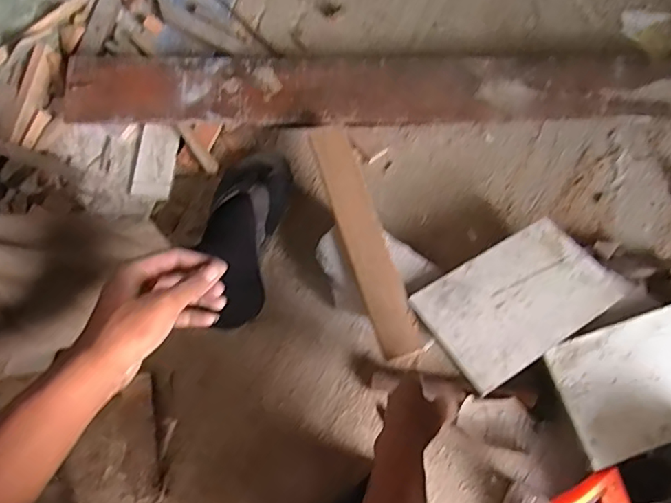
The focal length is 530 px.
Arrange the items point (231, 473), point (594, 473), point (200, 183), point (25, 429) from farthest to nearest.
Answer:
point (200, 183)
point (231, 473)
point (594, 473)
point (25, 429)

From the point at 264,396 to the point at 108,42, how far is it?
623 millimetres

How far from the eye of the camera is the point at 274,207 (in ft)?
2.55

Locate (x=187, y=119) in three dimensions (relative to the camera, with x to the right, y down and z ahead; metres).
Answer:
(-0.224, -0.200, 0.812)

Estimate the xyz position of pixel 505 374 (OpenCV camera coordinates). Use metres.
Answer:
(0.203, 0.146, 0.636)

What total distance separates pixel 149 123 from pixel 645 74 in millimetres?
795

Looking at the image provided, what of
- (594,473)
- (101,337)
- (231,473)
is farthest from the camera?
(231,473)

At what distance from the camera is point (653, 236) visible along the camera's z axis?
81.3 centimetres

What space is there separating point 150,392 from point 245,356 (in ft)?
0.43

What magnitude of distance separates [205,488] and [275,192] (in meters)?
0.41

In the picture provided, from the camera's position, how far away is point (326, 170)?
72.9 cm

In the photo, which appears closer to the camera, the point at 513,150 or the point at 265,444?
the point at 265,444

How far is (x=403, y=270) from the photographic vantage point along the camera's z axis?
72.4 cm

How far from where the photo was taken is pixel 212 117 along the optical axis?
0.82 meters

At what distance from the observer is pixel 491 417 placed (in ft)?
2.34

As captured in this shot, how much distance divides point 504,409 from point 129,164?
2.156ft

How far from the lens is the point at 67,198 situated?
31.81 inches

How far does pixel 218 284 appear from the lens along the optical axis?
18.44 inches

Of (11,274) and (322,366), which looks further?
(322,366)

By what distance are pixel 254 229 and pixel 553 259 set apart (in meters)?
0.41

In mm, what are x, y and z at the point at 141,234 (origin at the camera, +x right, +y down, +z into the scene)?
(-221, -19, 612)

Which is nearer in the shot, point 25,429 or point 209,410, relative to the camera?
point 25,429

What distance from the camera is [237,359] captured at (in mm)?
738
